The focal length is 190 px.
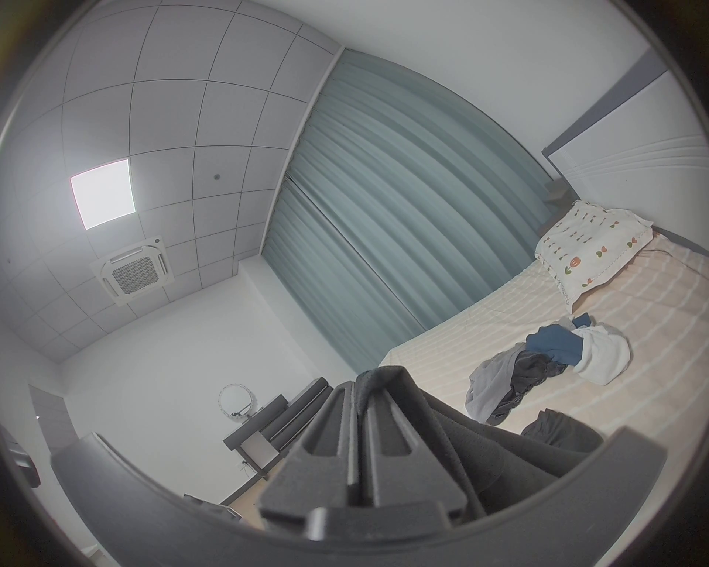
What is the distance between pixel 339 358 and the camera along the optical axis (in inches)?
118.00

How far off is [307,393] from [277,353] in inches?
32.72

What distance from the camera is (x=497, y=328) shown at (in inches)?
30.29

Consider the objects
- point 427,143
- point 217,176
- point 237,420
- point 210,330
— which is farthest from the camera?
point 210,330

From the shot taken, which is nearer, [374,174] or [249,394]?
[374,174]

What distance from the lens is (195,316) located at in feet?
8.313

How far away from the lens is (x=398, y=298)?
1.982 metres

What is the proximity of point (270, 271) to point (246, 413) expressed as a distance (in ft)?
7.617

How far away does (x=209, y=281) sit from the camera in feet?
9.136

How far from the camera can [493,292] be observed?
1.107 metres

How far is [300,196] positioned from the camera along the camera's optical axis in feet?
7.401

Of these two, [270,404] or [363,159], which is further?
[270,404]

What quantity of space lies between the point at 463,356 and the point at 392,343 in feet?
4.869

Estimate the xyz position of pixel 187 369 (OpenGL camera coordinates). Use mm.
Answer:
(-2457, -1250, -2100)

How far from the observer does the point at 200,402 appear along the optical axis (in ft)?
6.464

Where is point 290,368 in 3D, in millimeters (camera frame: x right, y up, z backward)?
(-1024, -1362, -2837)

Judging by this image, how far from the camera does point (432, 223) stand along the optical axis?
1.500 m

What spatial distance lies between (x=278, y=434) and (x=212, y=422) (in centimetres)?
100.3

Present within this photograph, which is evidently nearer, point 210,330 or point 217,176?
point 217,176

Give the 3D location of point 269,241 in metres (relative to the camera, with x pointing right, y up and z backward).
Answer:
(-1.442, 0.726, -3.053)

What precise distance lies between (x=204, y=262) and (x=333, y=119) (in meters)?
2.573

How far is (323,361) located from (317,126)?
3163mm

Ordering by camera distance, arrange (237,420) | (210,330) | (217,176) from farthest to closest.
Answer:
(210,330)
(237,420)
(217,176)
